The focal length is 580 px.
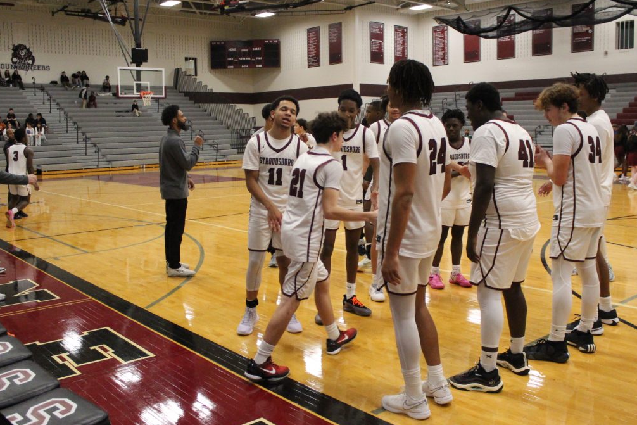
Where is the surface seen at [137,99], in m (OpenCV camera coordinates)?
(-8.70, -5.46, 28.04)

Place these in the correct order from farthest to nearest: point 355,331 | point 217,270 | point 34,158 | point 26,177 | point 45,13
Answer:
1. point 45,13
2. point 34,158
3. point 217,270
4. point 26,177
5. point 355,331

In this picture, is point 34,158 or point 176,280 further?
point 34,158

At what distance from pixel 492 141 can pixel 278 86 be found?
27725mm

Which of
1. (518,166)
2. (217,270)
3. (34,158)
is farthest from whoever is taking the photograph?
(34,158)

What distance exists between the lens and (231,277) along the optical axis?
21.0 feet

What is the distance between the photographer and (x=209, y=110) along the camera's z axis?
29.9 meters

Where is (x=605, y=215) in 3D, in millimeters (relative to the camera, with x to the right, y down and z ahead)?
(1992, 22, 4008)

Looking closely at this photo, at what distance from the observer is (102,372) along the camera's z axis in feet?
12.8

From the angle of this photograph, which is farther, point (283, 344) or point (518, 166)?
point (283, 344)

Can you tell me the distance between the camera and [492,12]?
18159mm

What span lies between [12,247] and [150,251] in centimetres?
196

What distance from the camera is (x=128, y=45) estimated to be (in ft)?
94.7

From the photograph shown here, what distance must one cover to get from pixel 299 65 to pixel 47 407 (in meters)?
27.6

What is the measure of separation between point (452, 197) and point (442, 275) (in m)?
1.05

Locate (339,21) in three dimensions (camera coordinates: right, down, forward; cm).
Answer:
(93, -865, 2619)

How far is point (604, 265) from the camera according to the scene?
14.8 feet

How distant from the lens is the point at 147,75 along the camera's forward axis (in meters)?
22.0

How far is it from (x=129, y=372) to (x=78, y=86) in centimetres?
2626

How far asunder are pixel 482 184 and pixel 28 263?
19.4ft

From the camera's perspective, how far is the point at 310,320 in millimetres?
4932

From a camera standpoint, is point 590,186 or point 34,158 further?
point 34,158

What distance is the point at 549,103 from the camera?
396cm
